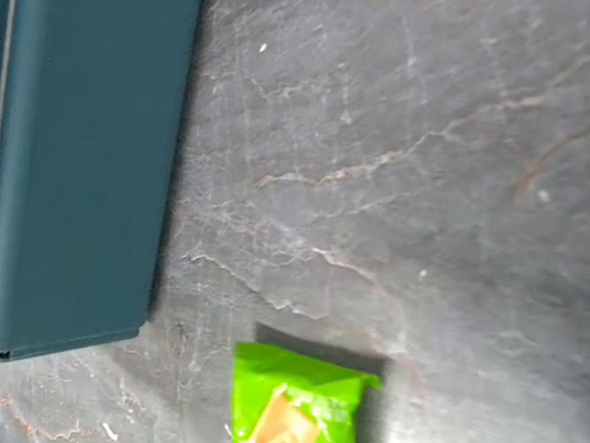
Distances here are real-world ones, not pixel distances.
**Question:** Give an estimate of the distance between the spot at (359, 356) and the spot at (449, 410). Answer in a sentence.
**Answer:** The actual distance between the spot at (359, 356) and the spot at (449, 410) is close to 2.9 centimeters.

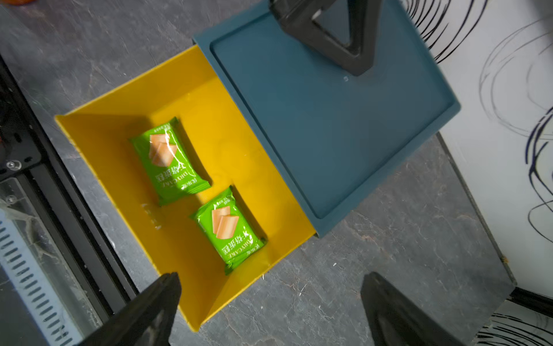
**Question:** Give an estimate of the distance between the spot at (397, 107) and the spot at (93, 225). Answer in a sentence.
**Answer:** The actual distance between the spot at (397, 107) and the spot at (93, 225) is close to 46.0 centimeters.

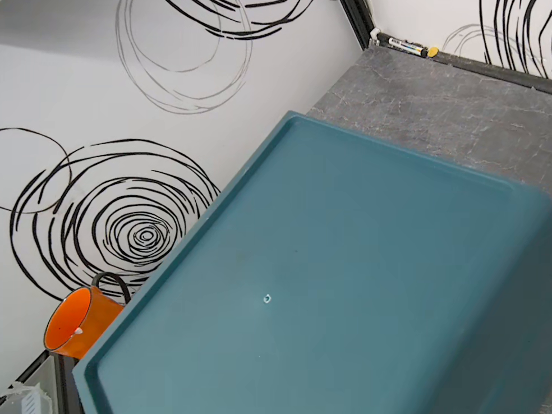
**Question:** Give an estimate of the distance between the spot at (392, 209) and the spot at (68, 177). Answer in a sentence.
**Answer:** The actual distance between the spot at (392, 209) and the spot at (68, 177) is close to 61.5 centimeters.

